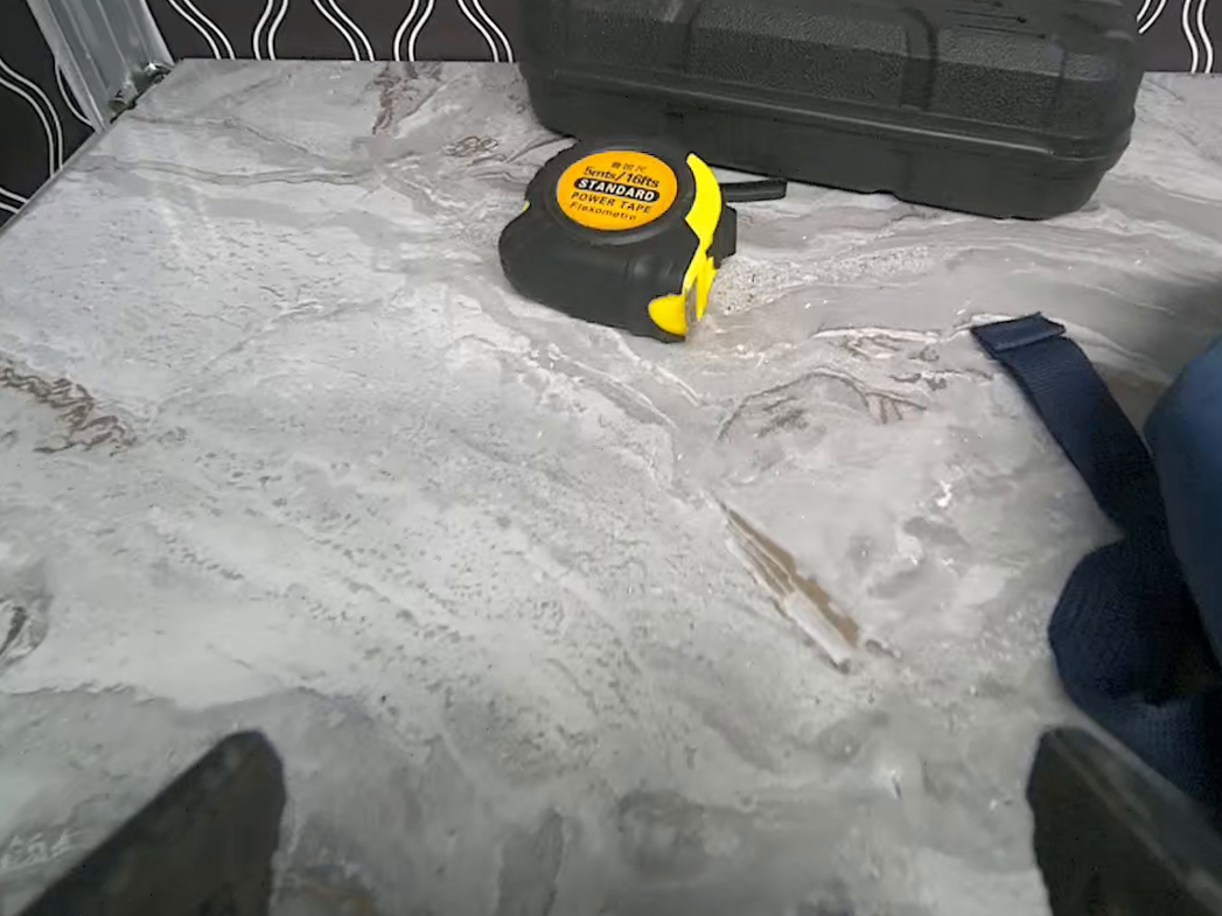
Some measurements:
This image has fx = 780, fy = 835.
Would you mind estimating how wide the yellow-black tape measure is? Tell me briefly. Something like 71 mm.
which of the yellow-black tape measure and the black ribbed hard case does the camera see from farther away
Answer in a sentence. The black ribbed hard case is deeper.
